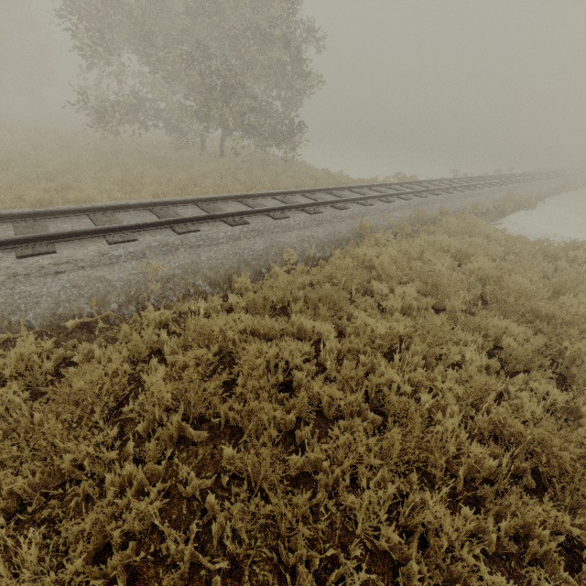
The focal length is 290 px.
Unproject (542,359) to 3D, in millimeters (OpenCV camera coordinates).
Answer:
(4351, 1158, 5109)

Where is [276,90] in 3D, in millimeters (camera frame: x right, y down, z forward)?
(-930, -11767, 17000)

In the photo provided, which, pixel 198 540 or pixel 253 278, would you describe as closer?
pixel 198 540

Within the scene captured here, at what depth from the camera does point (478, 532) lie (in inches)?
112

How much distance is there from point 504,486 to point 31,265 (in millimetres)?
7438

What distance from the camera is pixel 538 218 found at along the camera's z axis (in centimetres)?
1703

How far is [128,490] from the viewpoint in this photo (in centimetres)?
263

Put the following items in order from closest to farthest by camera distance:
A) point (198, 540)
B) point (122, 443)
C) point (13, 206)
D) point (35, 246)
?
1. point (198, 540)
2. point (122, 443)
3. point (35, 246)
4. point (13, 206)

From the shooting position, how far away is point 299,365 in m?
4.32

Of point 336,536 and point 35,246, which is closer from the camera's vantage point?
point 336,536

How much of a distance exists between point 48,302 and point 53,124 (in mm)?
30836

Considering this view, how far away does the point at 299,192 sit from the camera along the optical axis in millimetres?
11109

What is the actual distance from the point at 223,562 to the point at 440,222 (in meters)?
11.8

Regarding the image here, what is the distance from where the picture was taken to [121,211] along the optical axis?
7469mm

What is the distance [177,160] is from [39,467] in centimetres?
1761

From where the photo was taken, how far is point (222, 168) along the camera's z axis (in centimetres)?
1518

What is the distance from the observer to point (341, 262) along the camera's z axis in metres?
6.91

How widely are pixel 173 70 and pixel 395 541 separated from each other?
58.5 ft

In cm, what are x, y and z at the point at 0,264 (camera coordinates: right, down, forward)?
(-485, -48, 486)

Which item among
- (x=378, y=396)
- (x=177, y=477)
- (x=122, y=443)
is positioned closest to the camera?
(x=177, y=477)

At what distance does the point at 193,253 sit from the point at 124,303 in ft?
6.16

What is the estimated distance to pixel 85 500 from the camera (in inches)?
109

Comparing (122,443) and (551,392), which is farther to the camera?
(551,392)
